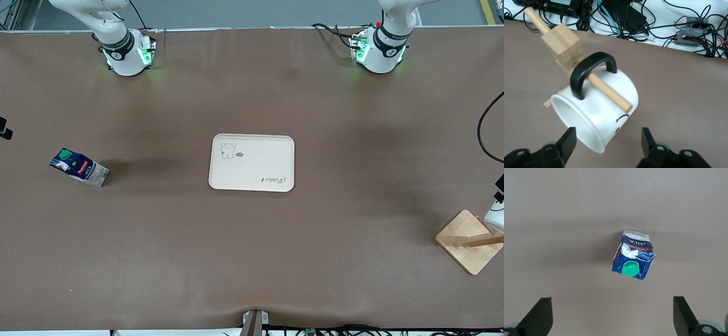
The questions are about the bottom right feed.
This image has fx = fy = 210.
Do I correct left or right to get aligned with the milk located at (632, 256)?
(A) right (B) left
A
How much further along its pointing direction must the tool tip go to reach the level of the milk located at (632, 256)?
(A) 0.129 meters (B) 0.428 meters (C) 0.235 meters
C
